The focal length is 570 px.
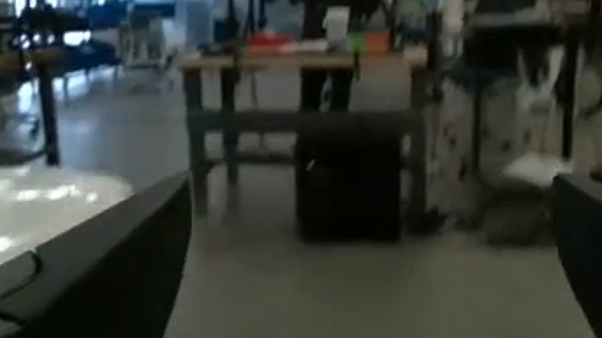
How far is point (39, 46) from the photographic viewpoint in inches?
146.03

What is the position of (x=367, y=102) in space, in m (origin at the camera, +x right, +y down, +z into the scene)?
(0.356, -0.358, 3.052)

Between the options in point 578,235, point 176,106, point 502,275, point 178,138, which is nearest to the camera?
point 578,235

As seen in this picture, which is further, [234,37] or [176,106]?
[176,106]

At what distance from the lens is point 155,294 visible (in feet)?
0.303

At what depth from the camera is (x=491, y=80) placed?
3.407 meters

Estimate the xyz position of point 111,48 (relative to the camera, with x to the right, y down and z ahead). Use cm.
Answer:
(-183.3, -117.8, 556.0)

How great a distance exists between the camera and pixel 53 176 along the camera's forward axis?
0.189 m

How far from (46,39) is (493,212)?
3.074 metres

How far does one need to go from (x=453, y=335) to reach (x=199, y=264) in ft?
3.817

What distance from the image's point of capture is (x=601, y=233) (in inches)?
3.54

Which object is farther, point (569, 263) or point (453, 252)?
point (453, 252)

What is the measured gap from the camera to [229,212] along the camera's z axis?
10.613ft

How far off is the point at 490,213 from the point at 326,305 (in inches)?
48.42

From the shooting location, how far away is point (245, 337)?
2.094 metres

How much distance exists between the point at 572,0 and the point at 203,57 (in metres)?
1.924

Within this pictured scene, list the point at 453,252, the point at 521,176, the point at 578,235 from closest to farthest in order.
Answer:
the point at 578,235
the point at 453,252
the point at 521,176

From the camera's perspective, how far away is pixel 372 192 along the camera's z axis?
273.8 cm

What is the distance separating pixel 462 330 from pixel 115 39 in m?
4.590

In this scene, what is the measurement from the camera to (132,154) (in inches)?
160.87

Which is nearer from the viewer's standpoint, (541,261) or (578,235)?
(578,235)

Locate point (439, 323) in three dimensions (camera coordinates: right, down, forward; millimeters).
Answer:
(505, 555, 2123)

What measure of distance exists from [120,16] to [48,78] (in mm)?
1892
